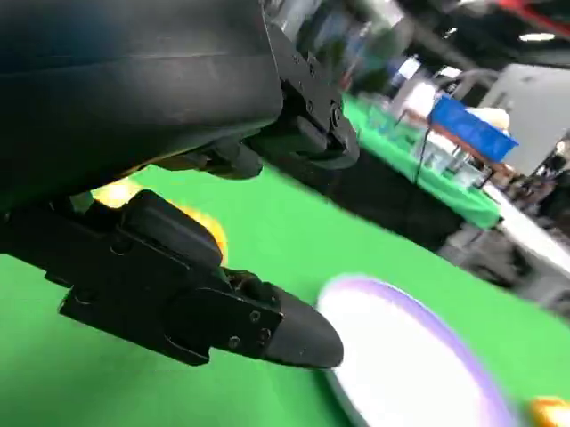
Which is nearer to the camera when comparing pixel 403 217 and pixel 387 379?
pixel 387 379

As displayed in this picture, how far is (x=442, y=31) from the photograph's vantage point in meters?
3.71

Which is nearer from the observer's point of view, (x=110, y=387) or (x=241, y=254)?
(x=110, y=387)

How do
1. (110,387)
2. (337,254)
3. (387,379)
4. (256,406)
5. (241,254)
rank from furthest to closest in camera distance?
1. (337,254)
2. (241,254)
3. (387,379)
4. (256,406)
5. (110,387)

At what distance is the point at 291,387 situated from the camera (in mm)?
233

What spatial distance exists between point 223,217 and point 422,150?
2.196ft

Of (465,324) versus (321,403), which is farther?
(465,324)

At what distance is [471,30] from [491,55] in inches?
14.37

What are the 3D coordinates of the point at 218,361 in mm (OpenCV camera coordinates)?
(-45, 94, 222)

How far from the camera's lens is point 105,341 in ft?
0.64

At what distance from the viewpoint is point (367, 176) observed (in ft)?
2.94

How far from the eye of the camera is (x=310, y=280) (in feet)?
1.18

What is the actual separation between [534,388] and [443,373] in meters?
0.18

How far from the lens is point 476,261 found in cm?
323.1

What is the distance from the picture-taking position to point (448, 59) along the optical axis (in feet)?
12.56

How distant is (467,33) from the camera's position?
145.84 inches

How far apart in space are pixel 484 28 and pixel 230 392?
14.991 ft

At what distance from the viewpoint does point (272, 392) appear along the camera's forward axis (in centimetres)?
22.3

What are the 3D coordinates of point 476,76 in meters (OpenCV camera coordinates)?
(2.090, -1.561, 3.882)

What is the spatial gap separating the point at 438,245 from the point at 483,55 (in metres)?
3.77

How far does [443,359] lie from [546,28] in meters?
4.58

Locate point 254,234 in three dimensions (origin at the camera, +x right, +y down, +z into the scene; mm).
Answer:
(-38, 21, 378)

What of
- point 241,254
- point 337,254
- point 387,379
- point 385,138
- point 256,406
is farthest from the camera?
point 385,138
